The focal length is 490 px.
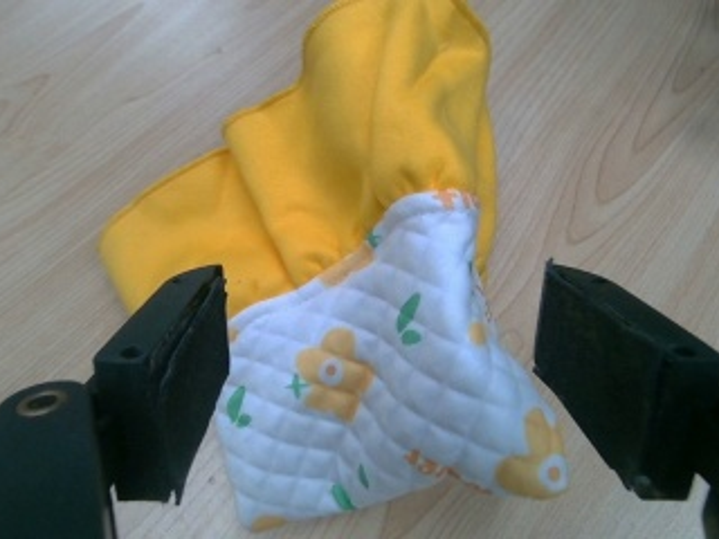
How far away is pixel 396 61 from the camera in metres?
0.157

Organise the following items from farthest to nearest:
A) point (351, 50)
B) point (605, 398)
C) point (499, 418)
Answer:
point (351, 50)
point (499, 418)
point (605, 398)

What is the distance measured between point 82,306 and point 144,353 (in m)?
0.169

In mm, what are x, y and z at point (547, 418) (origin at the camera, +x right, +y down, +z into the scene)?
(48, 39, 128)

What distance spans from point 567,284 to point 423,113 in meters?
0.079

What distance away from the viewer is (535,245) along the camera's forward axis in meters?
0.231

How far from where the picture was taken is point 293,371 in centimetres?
16.6

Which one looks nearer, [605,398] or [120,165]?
[605,398]

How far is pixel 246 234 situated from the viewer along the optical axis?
190 mm

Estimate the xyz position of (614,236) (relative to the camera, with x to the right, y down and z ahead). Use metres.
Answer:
(0.119, -0.015, 0.235)

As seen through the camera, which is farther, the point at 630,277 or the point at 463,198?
the point at 630,277

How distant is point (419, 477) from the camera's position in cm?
13.9

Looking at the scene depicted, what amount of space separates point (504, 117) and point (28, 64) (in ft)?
0.866

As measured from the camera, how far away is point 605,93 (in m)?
0.269

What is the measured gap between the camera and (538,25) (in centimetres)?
28.7

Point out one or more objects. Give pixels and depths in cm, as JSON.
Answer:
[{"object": "yellow cloth", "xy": [362, 169], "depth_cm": 16.2}]

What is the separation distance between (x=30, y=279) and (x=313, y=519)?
0.163 m

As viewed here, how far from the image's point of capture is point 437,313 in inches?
5.19
